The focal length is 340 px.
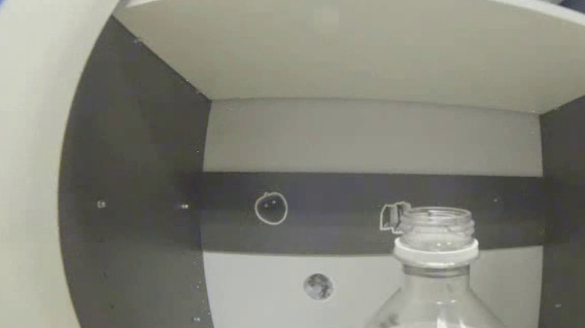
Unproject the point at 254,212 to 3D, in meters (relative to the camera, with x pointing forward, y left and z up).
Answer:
(0.455, 0.055, -0.074)

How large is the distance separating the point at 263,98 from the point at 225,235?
0.227 m

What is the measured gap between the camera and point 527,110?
419mm

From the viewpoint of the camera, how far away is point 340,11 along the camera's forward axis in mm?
262

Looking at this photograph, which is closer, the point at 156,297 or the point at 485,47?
the point at 485,47

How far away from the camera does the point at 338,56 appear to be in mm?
347

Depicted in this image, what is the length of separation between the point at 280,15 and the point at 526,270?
514 mm

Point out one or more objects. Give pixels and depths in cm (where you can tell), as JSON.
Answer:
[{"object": "cabinet", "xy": [132, 248]}, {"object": "shelf", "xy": [380, 36], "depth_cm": 29.4}]

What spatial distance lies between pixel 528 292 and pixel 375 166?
33.8cm

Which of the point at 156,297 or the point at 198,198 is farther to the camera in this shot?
the point at 198,198

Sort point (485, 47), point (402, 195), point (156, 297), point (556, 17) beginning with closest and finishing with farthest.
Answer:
point (556, 17) < point (485, 47) < point (156, 297) < point (402, 195)

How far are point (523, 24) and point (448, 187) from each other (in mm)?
283

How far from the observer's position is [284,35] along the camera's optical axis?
312mm

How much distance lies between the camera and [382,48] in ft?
1.046

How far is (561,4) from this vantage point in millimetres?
330

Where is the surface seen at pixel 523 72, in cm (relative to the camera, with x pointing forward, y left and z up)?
(30.2, -25.7, 13.3)

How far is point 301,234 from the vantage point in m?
0.442

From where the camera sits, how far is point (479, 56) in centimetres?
29.2
